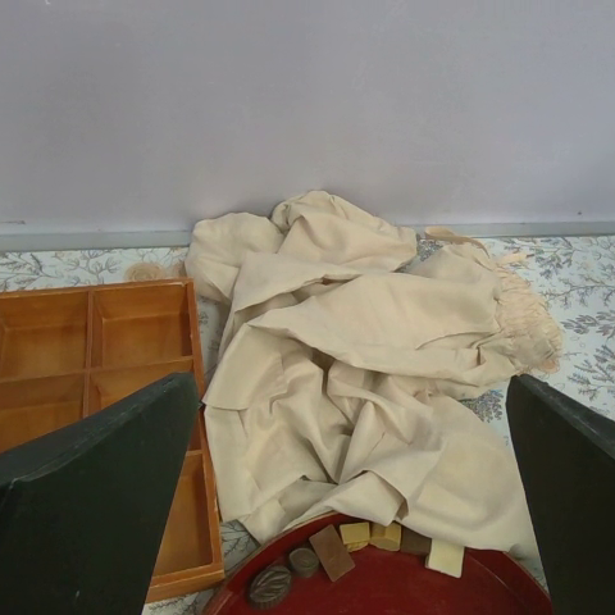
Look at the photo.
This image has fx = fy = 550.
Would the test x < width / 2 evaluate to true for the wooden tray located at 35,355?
Yes
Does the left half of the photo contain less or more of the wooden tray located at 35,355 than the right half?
More
